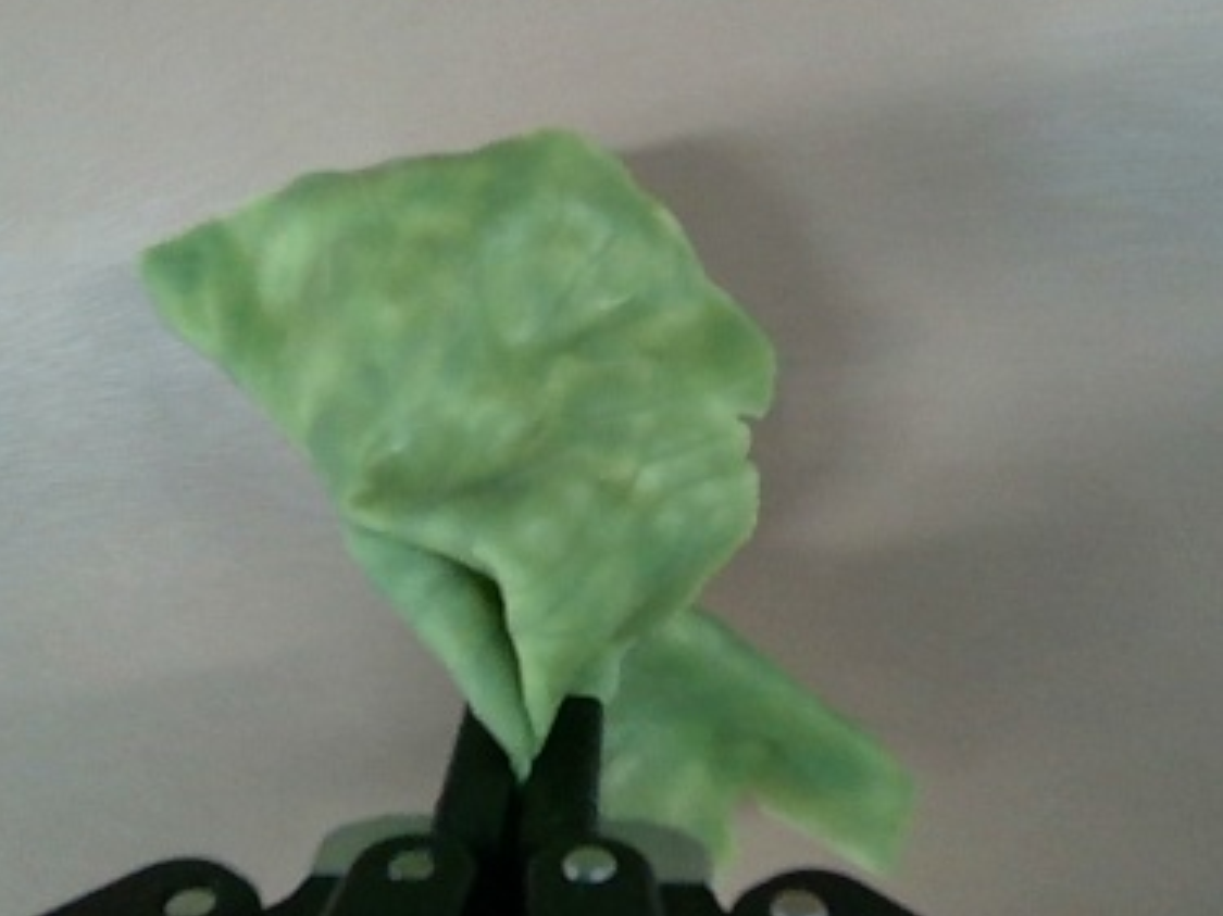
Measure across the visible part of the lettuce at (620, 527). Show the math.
Physical size ≈ 13.1 cm
Edge pixels: (345, 173), (883, 865)
Size in pixels = √((883 - 345)² + (865 - 173)²) = 877 px
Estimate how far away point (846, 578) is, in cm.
20.6
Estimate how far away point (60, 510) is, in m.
0.207
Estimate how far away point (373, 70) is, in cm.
20.3
